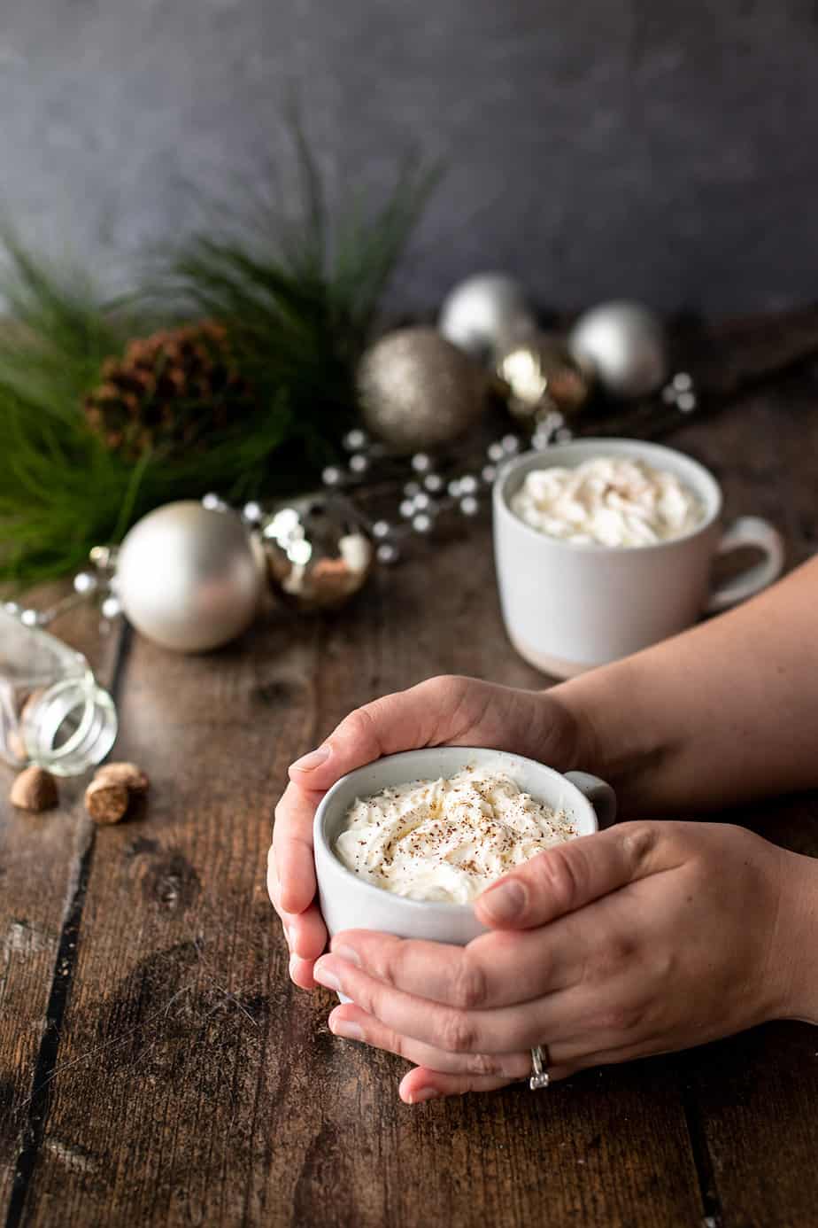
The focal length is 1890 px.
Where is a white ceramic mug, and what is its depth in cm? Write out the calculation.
Position in the image: (433, 764)
Edges: (318, 889), (598, 776)
Size in pixels = √((598 − 318)² + (889 − 776)²) = 302 px
Physical size ≈ 10.1 cm
Depth = focal length × physical size ÷ size in pixels = 1890 × 10.1 ÷ 302 = 63.2 cm
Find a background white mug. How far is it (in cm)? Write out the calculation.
Position in the image: (614, 581)
Edges: (499, 591), (782, 540)
Size in pixels = √((782 − 499)² + (591 − 540)²) = 288 px
Physical size ≈ 12.1 cm
Depth = focal length × physical size ÷ size in pixels = 1890 × 12.1 ÷ 288 = 79.4 cm
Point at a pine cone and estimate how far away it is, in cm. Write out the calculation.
Position in the image: (169, 392)
Edges: (89, 425), (235, 365)
Size in pixels = √((235 − 89)² + (425 − 365)²) = 158 px
Physical size ≈ 7.8 cm
Depth = focal length × physical size ÷ size in pixels = 1890 × 7.8 ÷ 158 = 93.3 cm
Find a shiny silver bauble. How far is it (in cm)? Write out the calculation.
Position in the image: (189, 578)
Edges: (158, 508), (219, 645)
Size in pixels = √((219 − 158)² + (645 − 508)²) = 150 px
Physical size ≈ 6.6 cm
Depth = focal length × physical size ÷ size in pixels = 1890 × 6.6 ÷ 150 = 83.2 cm
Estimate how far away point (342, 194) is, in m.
1.16
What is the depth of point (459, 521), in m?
0.96
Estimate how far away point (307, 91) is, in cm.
111.8
